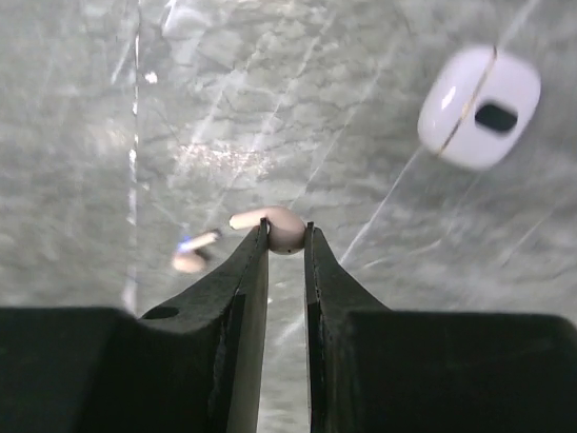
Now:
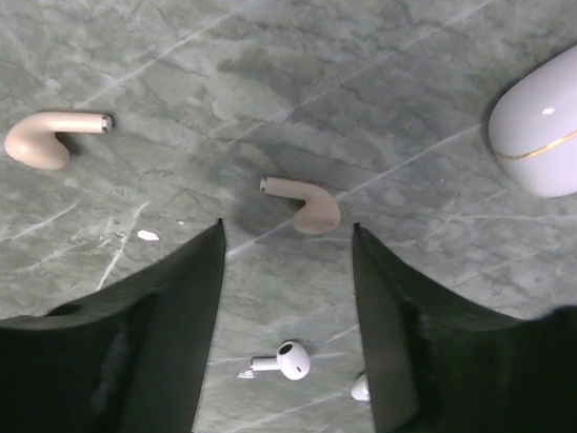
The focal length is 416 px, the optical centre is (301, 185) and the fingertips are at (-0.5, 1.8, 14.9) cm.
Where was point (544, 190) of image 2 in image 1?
[479, 162]
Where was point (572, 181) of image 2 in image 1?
[491, 151]
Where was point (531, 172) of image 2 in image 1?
[459, 154]
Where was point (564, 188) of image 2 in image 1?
[491, 156]
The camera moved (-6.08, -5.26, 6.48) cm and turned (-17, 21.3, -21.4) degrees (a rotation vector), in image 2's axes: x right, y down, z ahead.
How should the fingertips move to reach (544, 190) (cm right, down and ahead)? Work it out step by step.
Same point in image 1: (479, 162)
Lens distortion: small
Corrected for the turn = (479, 162) rotated by (17, -21.3, 21.4) degrees = (339, 79)
Shift in x = 339 - 544 = -205 px
Pixels from centre = 339 - 301 = 38 px
Depth = (focal length * move right - pixels from centre * move ahead) / shift = (416 * (-6.08) - 38 * 6.48) / (-205) = (-2529.28 - 246.24) / (-205) = -2775.52 / (-205) = 13.5 cm
Right of the camera ≈ 8.0 cm
Down from the camera ≈ 0.2 cm
From the fingertips = (right, down, depth) - fingertips = (8.0, 0.2, 13.5) - (-0.5, 1.8, 14.9) = (8.5, -1.6, -1.4) cm
If I closed now, would that point be between the fingertips? no
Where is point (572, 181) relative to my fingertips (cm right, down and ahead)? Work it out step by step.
Same point in image 1: (491, 151)
Lens distortion: small
Corrected for the turn = (491, 151) rotated by (17, -21.3, 21.4) degrees = (353, 74)
Shift in x = 353 - 572 = -219 px
Pixels from centre = 353 - 301 = 52 px
Depth = (focal length * move right - pixels from centre * move ahead) / shift = (416 * (-6.08) - 52 * 6.48) / (-219) = (-2529.28 - 336.96) / (-219) = -2866.24 / (-219) = 13.1 cm
Right of the camera = (x - centre x) * depth / focal length = (572 - 301) * 13.1 / 416 = 8.5 cm
Down from the camera = (y - centre y) * depth / focal length = (181 - 185) * 13.1 / 416 = -0.1 cm
From the fingertips = (right, down, depth) - fingertips = (8.5, -0.1, 13.1) - (-0.5, 1.8, 14.9) = (9.0, -1.9, -1.8) cm
If I closed now, would that point be between the fingertips? no
